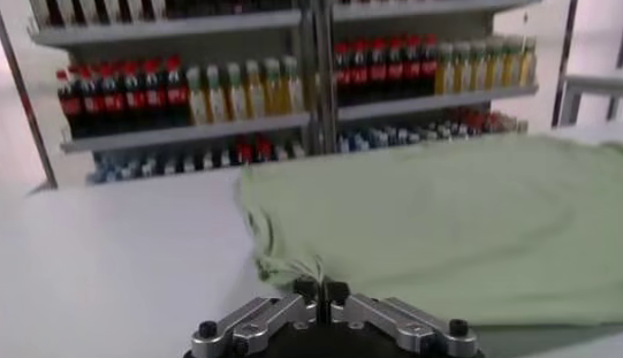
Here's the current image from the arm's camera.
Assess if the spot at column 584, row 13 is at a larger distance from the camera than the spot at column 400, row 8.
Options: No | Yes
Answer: Yes
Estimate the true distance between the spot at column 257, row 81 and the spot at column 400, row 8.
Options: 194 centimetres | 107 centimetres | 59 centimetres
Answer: 59 centimetres
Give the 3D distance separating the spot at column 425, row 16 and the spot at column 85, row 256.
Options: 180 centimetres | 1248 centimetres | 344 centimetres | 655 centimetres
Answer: 180 centimetres
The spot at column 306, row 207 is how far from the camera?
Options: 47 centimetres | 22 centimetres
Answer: 47 centimetres
